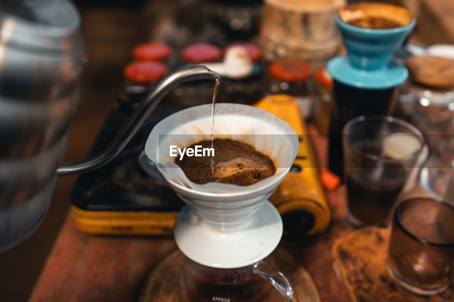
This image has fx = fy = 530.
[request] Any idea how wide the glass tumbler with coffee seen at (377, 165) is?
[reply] roughly 7.0 cm
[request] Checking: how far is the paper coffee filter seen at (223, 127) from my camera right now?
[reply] roughly 43.2 cm
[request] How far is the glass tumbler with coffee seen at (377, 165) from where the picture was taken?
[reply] roughly 52.1 cm
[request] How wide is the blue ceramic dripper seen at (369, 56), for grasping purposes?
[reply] roughly 10.3 cm
